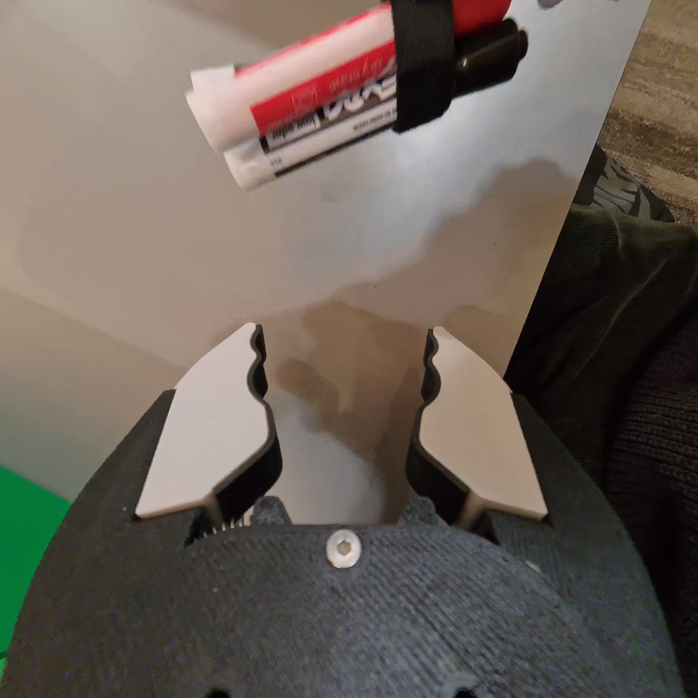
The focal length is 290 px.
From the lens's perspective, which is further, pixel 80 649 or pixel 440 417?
pixel 440 417

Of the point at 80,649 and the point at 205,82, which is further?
the point at 205,82

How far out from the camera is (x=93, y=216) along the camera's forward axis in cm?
19.0

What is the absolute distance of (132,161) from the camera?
19.6 cm

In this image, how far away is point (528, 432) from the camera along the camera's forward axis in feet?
0.249

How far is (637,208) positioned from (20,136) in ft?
3.799

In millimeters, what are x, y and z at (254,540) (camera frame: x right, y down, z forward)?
(-16, 33, 51)

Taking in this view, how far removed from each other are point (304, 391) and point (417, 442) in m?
0.102

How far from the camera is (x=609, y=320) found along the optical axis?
0.219 m

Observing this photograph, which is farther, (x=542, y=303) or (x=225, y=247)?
(x=542, y=303)

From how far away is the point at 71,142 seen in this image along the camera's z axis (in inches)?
7.87

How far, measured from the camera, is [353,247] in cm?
18.0

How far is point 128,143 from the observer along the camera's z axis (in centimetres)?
19.8

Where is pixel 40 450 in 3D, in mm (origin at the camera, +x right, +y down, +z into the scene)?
(-174, 57, 165)

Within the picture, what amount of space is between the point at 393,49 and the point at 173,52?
21.1cm

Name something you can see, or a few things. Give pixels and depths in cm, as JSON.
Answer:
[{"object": "black cap", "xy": [487, 60], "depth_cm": 10.8}, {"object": "black strap", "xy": [421, 64], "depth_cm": 10.2}]

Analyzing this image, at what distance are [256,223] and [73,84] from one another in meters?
0.177

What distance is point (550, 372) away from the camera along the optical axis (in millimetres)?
230
